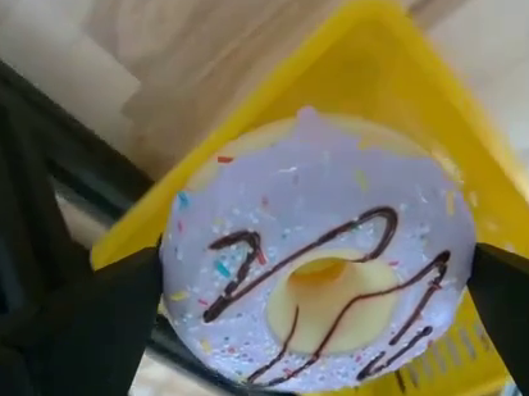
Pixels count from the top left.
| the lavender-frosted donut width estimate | 7.4 cm |
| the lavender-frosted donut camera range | 8.6 cm |
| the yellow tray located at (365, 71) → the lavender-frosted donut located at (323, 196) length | 7.6 cm |
